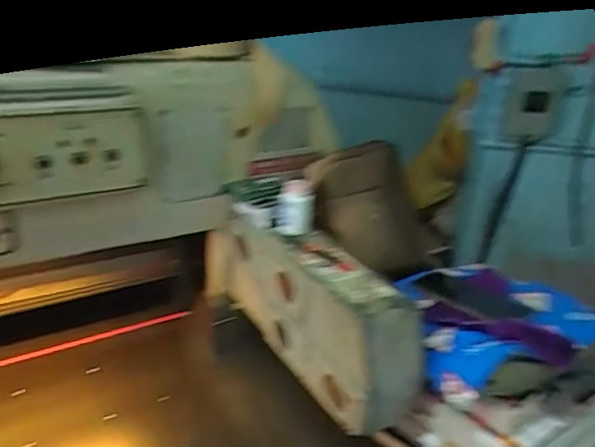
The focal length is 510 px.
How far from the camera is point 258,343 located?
0.903 meters

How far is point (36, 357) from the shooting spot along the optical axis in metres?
0.907

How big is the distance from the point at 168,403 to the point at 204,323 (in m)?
0.150

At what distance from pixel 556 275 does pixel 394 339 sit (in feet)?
4.381

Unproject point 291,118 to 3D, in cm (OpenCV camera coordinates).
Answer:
(-1.0, -17.4, 84.7)

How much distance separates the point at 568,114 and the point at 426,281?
94.3cm

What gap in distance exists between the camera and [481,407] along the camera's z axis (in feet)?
2.178

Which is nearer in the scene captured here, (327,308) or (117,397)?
(327,308)

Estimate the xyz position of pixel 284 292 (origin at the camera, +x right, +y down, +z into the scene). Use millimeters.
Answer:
(-19, 105, 775)

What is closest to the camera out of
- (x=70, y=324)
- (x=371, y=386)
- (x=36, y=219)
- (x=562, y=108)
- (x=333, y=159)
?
(x=371, y=386)

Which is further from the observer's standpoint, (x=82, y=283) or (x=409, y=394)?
(x=82, y=283)

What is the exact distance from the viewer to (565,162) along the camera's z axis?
5.091 ft

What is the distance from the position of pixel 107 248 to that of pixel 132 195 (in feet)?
0.484

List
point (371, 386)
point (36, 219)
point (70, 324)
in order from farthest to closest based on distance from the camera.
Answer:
point (70, 324)
point (36, 219)
point (371, 386)

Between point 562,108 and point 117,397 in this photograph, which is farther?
point 562,108

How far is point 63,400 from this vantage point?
0.887 metres

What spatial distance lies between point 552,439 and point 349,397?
28.2 cm

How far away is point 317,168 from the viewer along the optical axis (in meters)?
0.911

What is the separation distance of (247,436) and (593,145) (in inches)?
52.15

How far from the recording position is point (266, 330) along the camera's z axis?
0.807 m

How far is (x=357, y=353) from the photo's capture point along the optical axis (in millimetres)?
659

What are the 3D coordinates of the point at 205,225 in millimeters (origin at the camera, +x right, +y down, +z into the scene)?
(-154, 3, 856)

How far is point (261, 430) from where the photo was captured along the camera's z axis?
0.804 meters
